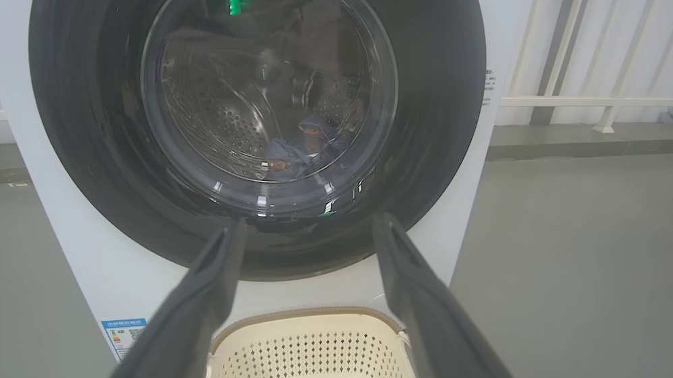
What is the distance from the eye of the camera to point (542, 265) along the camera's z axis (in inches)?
34.80

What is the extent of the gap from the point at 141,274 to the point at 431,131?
45.8 centimetres

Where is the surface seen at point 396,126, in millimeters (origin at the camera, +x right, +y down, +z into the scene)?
(79, -81, 430)

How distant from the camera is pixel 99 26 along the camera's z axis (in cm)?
30.4

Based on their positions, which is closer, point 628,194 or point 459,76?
point 459,76

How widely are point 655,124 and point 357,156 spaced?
2.134m

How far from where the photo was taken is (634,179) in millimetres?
1382

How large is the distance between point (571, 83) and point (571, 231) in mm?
988

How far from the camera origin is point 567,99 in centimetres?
163.6

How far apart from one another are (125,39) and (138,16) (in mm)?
28

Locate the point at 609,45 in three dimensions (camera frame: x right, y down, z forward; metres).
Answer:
(1.273, -0.671, 1.537)

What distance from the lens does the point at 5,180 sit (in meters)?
1.097

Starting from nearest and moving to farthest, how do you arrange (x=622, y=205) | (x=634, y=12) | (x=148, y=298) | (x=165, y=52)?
(x=165, y=52) → (x=148, y=298) → (x=622, y=205) → (x=634, y=12)

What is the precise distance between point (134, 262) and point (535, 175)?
146.0 centimetres

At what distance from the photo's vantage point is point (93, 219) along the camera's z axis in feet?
1.362

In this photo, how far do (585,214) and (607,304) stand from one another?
443 millimetres

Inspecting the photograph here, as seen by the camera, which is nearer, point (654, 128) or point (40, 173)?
point (40, 173)

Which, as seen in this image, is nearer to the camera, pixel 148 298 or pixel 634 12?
pixel 148 298

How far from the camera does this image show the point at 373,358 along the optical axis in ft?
1.857

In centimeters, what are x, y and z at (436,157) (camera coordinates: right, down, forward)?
(13.2, -4.0, 43.7)

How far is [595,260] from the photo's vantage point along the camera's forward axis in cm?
91.0

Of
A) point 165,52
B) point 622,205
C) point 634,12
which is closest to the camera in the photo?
point 165,52

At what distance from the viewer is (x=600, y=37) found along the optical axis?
1507 millimetres
